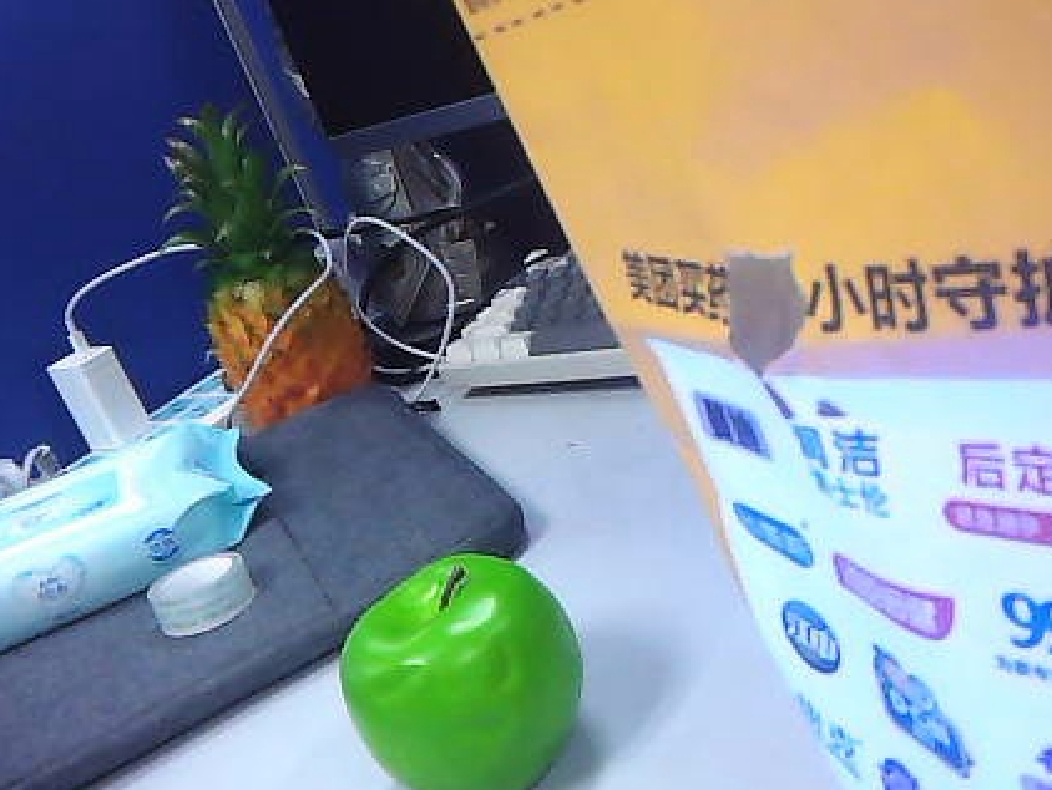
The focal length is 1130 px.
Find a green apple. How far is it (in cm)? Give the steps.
Position in the image: (464, 661)
Edges: (401, 582), (534, 781)
Apparent size = √((534 - 401)² + (781 - 582)²) = 239 px
Real size ≈ 8.1 cm
Depth = focal length · real size / apparent size = 1130 · 8.1 / 239 = 38.3 cm
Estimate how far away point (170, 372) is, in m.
0.876
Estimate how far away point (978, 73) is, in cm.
10.3
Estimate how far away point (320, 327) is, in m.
0.750
